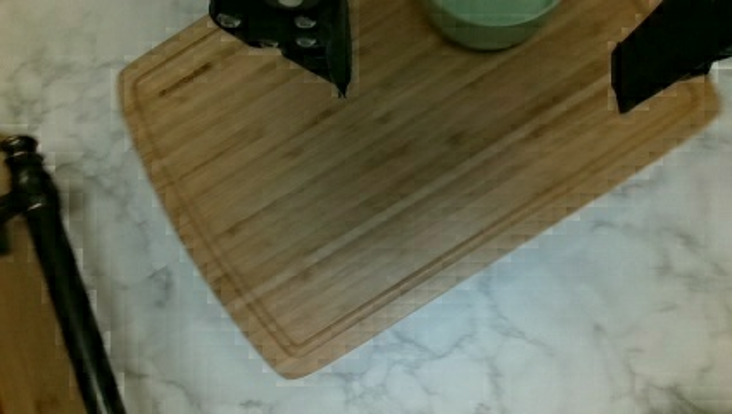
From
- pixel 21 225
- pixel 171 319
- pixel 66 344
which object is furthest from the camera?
pixel 171 319

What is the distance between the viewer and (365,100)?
16.96 inches

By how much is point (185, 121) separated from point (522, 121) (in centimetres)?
27.3

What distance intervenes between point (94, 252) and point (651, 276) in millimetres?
442

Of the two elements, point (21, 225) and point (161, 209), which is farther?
point (161, 209)

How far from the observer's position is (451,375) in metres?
0.404

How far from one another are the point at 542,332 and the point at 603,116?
17.3cm

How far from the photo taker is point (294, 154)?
0.428 m

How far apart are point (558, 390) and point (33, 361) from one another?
1.217 ft

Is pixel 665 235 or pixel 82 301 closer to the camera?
pixel 82 301

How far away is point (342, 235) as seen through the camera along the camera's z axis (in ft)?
1.354

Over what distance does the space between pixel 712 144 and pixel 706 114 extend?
0.023 metres

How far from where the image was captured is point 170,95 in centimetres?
44.7

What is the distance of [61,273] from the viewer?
34.9 cm

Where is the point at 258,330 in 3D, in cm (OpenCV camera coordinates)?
(-8.8, 9.8, 40.4)

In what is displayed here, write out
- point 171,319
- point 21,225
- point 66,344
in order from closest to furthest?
point 66,344
point 21,225
point 171,319

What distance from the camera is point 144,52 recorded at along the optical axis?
46.3 cm

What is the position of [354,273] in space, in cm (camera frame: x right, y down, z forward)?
(-1.5, 5.5, 40.8)

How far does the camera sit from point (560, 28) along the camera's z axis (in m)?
0.430

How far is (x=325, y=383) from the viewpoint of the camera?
411 mm

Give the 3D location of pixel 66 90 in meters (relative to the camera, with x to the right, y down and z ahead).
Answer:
(-0.266, -0.096, 0.463)

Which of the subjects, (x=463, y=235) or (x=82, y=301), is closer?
(x=82, y=301)

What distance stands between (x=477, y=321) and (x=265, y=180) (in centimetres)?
20.0
